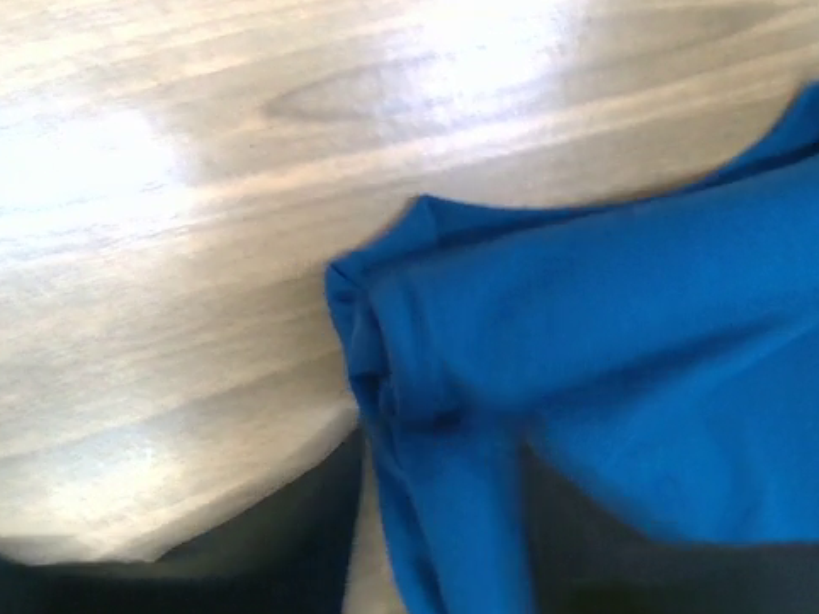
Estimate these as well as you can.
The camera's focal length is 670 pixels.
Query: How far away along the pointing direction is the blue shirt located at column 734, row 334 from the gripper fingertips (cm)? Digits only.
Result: 4.4
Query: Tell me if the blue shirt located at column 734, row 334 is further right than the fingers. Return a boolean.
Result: true
